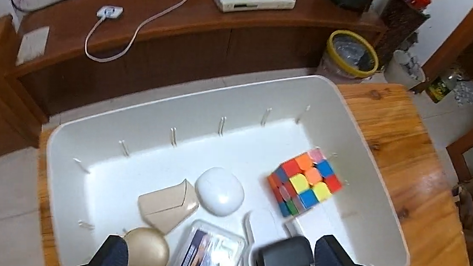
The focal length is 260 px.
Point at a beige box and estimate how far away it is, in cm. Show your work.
Position in the image: (167, 207)
Edges: (142, 219), (198, 199)
Apparent size = √((198 - 142)² + (219 - 199)²) = 59 px
Real size ≈ 6.0 cm
Distance = focal length × real size / apparent size = 260 × 6.0 / 59 = 26.4 cm
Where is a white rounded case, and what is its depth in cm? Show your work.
Position in the image: (220, 190)
Edges: (209, 169), (231, 214)
Apparent size = √((231 - 209)² + (214 - 169)²) = 50 px
Real size ≈ 5.3 cm
Distance = focal length × real size / apparent size = 260 × 5.3 / 50 = 27.6 cm
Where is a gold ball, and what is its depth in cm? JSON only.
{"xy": [146, 252], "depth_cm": 24.4}
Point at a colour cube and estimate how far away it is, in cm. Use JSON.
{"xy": [306, 183], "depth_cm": 25.3}
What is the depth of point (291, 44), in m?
1.03
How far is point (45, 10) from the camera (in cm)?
79.0
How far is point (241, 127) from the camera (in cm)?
32.3
